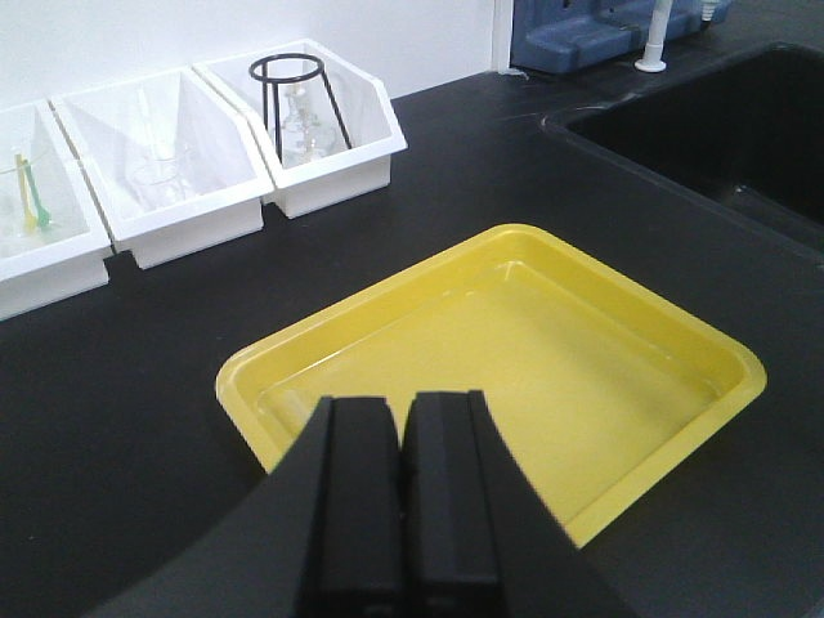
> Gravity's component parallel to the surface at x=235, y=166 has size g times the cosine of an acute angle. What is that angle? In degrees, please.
roughly 6 degrees
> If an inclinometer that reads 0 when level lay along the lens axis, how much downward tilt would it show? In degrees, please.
roughly 42 degrees
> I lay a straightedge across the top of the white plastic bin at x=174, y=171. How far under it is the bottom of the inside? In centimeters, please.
roughly 10 centimetres
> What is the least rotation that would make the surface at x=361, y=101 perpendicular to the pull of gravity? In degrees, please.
roughly 82 degrees
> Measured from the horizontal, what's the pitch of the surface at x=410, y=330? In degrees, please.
roughly 3 degrees
